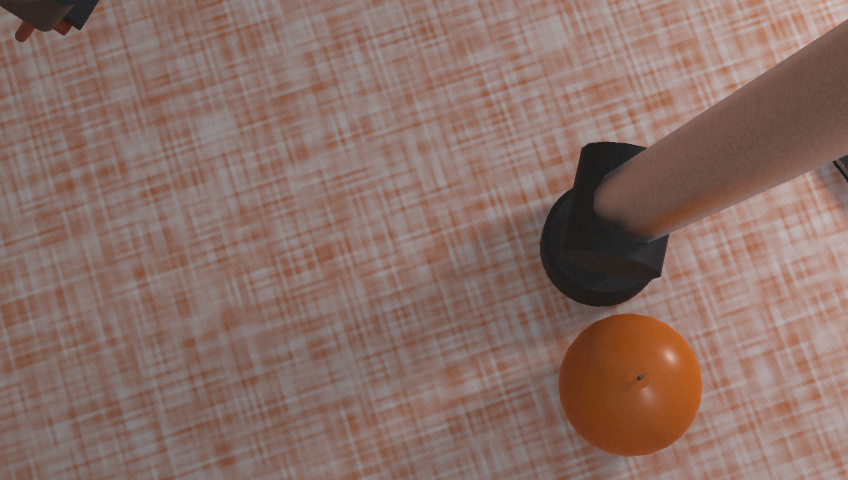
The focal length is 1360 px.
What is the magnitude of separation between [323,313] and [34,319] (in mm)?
181

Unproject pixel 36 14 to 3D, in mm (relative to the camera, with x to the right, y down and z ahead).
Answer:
(-159, -93, 559)

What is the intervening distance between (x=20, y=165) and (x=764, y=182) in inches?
19.96

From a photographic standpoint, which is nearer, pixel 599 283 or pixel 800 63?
pixel 800 63

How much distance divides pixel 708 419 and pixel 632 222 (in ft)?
0.657

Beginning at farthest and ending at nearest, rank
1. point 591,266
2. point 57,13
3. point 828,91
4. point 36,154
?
point 36,154 → point 591,266 → point 57,13 → point 828,91

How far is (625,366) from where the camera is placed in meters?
0.764

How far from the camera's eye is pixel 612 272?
2.499 ft

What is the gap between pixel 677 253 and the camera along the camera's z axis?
854mm

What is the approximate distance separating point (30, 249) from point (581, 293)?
347 mm

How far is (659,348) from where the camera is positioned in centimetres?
76.9

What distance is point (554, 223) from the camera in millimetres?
823

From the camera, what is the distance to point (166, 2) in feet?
2.925

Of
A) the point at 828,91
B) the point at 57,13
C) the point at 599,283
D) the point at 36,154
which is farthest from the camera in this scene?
the point at 36,154

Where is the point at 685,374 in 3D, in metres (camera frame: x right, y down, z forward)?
(0.148, 0.076, 0.770)

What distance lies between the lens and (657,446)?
777 millimetres

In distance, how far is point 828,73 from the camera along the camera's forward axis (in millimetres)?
466

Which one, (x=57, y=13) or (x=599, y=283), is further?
(x=599, y=283)

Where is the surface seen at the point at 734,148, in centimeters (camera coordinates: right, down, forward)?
(12.6, -3.7, 54.9)

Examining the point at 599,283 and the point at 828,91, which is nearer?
the point at 828,91

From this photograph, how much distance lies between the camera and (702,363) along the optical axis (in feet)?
2.756

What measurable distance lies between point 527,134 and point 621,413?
0.663 ft

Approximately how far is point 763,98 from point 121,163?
478 millimetres
